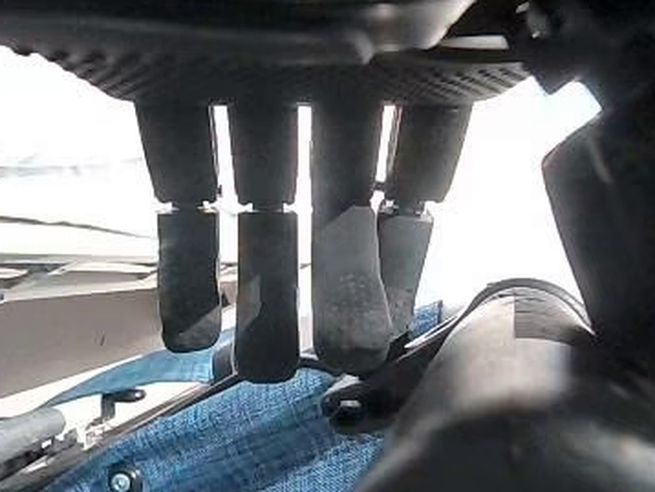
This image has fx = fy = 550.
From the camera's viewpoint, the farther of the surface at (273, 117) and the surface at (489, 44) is the surface at (273, 117).
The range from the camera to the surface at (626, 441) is 5.6cm.
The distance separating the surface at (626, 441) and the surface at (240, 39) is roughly 6.0cm.
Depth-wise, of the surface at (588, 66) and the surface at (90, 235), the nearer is the surface at (588, 66).
